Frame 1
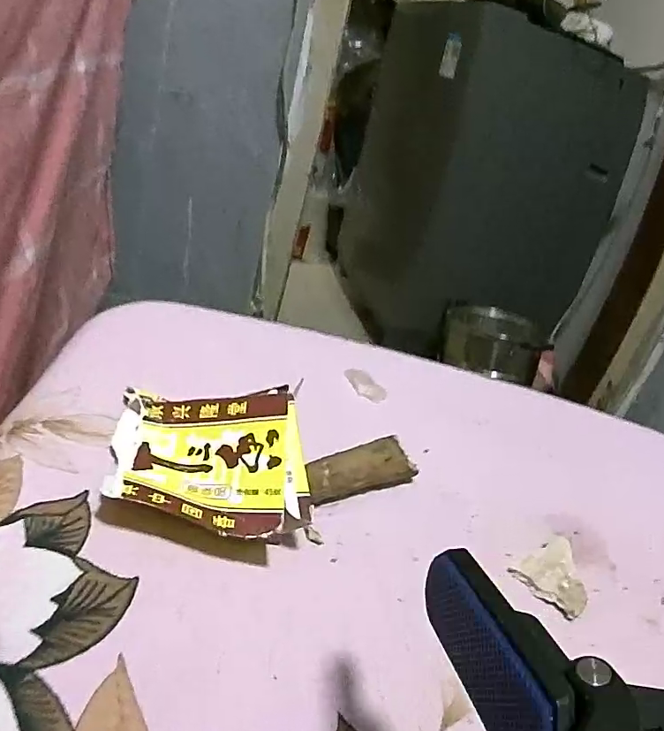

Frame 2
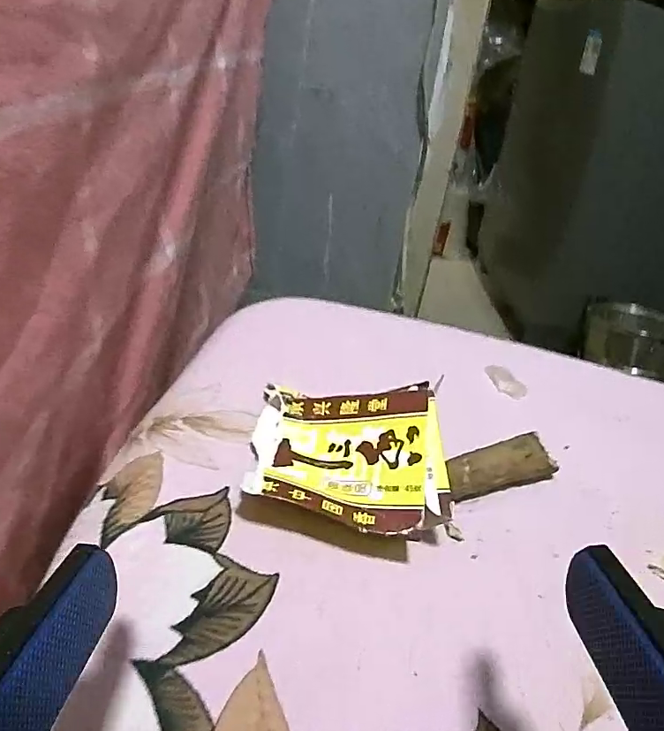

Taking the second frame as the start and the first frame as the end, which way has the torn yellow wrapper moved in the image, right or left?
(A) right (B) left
B
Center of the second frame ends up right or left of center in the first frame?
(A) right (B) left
B
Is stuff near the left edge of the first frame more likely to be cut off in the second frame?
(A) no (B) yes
A
